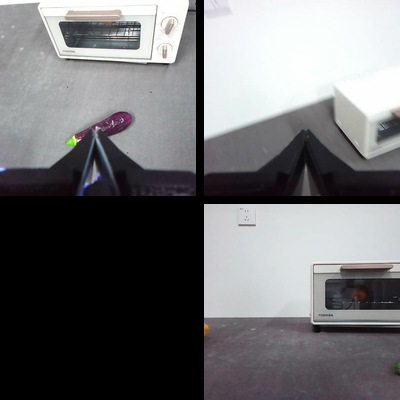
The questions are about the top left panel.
d_depth(the spot at (120, 98), the spot at (116, 19)): 9.0 cm
d_depth(the spot at (38, 121), the spot at (183, 169)): 11.3 cm
d_depth(the oven at (112, 30), the eggplant at (105, 126)): 6.8 cm
depth reading for the spot at (138, 136): 44.7 cm
depth to the spot at (195, 146): 41.6 cm
range to the spot at (100, 10): 43.7 cm
3D distance between the eggplant at (105, 126) and the spot at (195, 146): 20.4 cm
